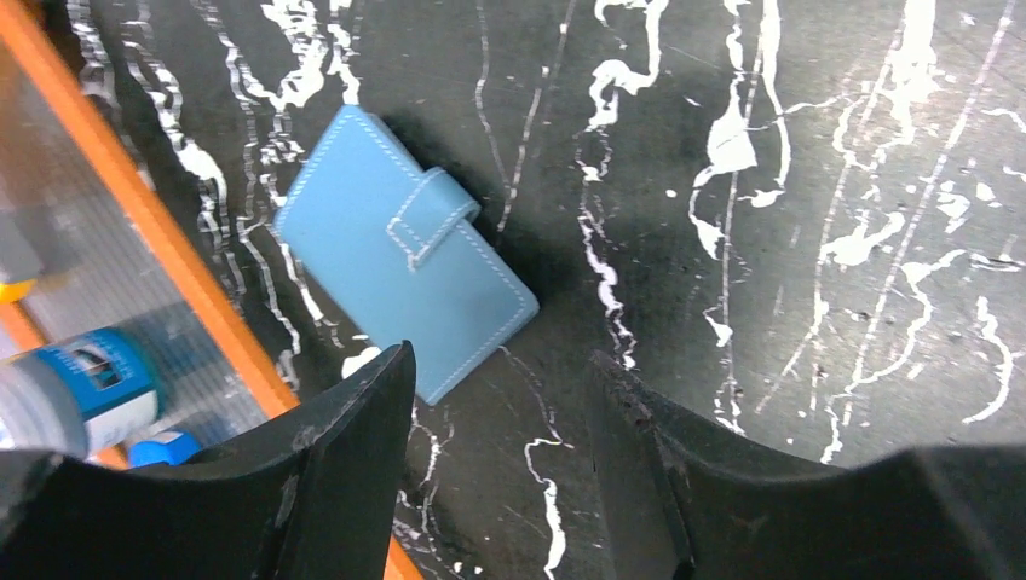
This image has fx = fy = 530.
Input: Would the card holder go between two walls 43 mm apart?
Output: no
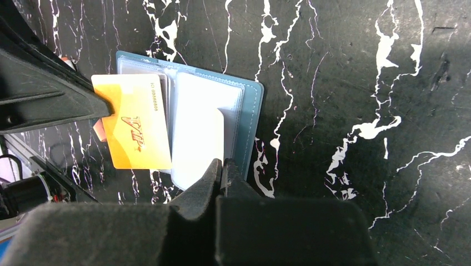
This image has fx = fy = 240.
Input: Would the orange-gold credit card go between two walls 40 mm apart?
Output: no
